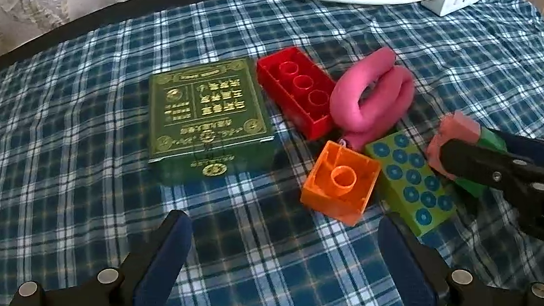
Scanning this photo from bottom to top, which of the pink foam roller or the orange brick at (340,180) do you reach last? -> the pink foam roller
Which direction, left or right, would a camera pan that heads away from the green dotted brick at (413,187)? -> left
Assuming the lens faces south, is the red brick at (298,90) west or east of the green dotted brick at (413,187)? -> east
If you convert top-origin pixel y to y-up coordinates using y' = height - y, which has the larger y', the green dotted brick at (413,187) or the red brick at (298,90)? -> the red brick
